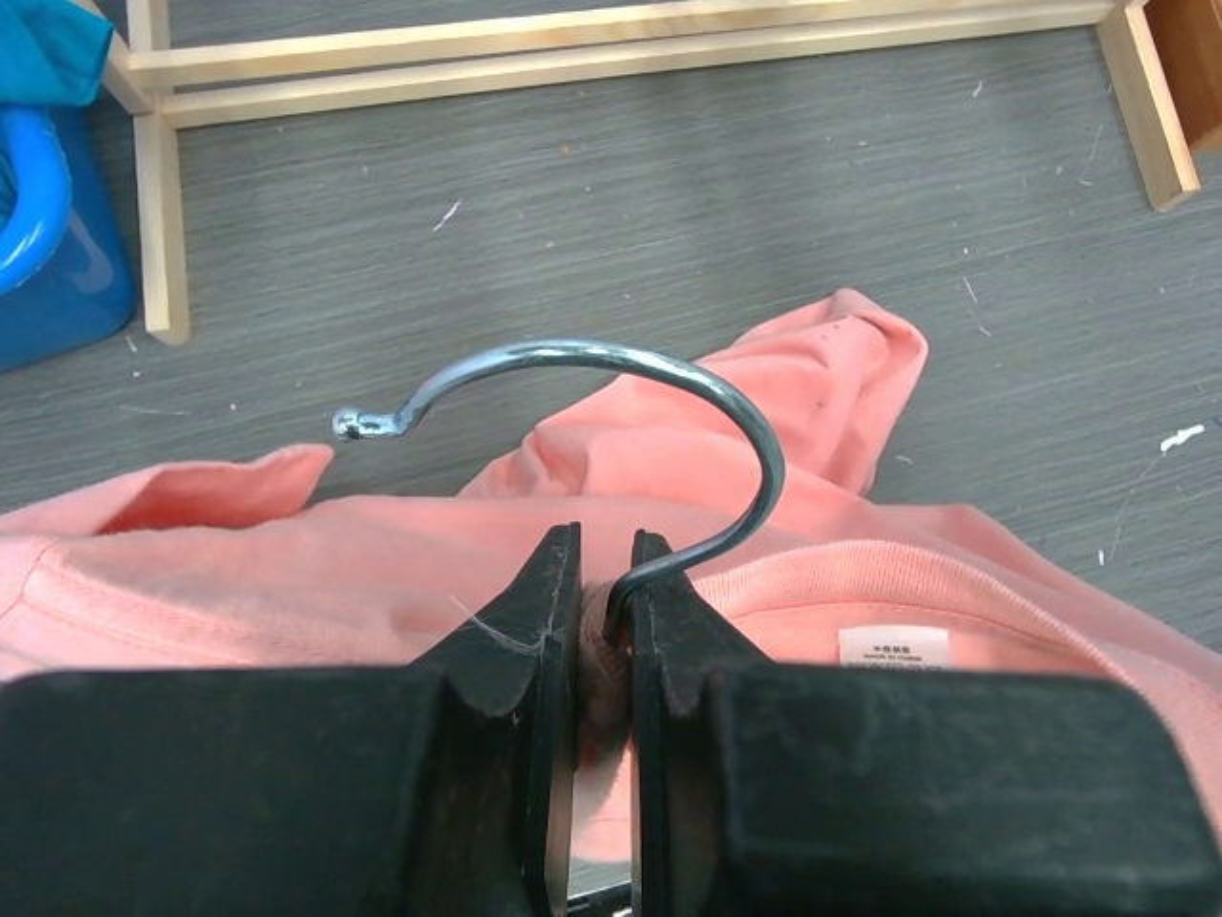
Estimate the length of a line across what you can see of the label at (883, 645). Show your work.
True span ≈ 2.3 cm
Edge pixels: (838, 644), (947, 648)
Apparent span = √((947 - 838)² + (648 - 644)²) = 109 px
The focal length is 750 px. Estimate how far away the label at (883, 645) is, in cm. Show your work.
Depth = focal length · true span / apparent span = 750 · 2.3 / 109 = 15.8 cm
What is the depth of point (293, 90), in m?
0.421
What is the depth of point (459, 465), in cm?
40.6
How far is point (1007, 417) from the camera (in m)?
0.432
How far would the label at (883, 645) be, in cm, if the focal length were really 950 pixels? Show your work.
Depth = focal length · true span / apparent span = 950 · 2.3 / 109 = 20.0 cm
